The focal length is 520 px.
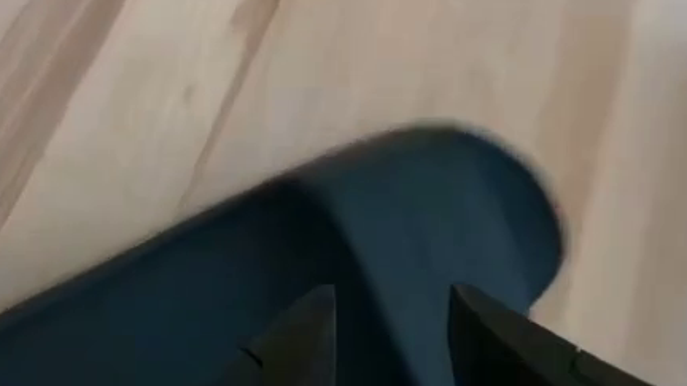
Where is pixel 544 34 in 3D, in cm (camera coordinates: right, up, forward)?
(10.4, 8.2, 27.0)

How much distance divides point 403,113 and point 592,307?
14.4cm

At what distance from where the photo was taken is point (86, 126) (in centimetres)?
16.8

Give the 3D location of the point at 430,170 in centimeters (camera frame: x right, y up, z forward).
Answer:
(3.1, 0.8, 18.5)

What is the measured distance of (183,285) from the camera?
0.164 meters

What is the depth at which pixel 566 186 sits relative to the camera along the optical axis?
265mm

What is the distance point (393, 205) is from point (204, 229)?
2.50 inches

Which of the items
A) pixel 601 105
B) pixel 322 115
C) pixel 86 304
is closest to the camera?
pixel 86 304

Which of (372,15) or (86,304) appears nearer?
(86,304)

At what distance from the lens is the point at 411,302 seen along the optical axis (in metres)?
0.170

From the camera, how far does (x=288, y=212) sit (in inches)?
7.00

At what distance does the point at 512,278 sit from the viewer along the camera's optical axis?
19.6 cm

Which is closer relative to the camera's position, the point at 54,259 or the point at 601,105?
the point at 54,259

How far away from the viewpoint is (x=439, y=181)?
0.185 meters

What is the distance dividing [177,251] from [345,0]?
0.125m

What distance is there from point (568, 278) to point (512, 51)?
0.117 m

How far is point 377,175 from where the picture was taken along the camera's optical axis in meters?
0.173

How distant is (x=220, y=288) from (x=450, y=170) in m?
0.092

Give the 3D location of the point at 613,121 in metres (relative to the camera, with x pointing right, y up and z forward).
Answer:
(0.149, 0.039, 0.286)

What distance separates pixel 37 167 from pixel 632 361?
0.292 meters

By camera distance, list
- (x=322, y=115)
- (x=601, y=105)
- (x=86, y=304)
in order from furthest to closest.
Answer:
1. (x=601, y=105)
2. (x=322, y=115)
3. (x=86, y=304)

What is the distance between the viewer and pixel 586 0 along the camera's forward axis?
288mm

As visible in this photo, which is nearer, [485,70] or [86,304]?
[86,304]
